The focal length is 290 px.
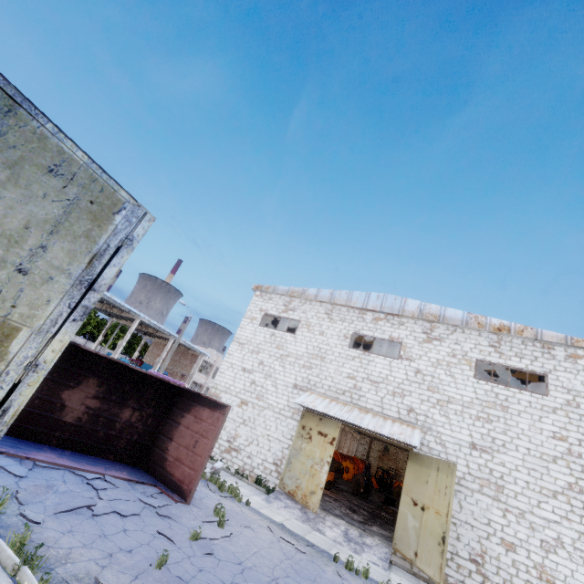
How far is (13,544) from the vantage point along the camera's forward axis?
4.62 m

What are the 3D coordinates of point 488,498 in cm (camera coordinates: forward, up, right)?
(1205, -853, 812)

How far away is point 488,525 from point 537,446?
3.81 m

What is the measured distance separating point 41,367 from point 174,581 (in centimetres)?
666

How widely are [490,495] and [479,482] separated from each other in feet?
1.70

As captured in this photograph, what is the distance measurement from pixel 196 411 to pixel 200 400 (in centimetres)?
39

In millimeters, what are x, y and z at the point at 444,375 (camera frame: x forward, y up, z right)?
(14883, -4256, 7790)

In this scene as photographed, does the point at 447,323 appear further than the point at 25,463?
Yes

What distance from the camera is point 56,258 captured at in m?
1.24

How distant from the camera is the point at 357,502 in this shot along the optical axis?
20.0 meters

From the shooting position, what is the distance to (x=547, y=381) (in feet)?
43.9

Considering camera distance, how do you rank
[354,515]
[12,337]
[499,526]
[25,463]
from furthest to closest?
[354,515] → [499,526] → [25,463] → [12,337]

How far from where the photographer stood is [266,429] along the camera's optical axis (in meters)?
16.5

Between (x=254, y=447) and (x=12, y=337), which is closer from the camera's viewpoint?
(x=12, y=337)

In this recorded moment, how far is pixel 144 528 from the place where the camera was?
22.6 ft

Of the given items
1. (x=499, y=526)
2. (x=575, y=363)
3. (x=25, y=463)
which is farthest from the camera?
(x=575, y=363)

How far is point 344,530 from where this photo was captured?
41.2ft

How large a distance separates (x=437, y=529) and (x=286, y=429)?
25.9ft

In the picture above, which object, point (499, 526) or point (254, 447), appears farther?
point (254, 447)

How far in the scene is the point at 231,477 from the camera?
584 inches

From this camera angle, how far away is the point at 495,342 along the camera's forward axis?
14.9 m

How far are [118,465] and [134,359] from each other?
1525 inches

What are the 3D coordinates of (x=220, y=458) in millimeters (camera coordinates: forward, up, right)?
(16484, -9401, -4044)
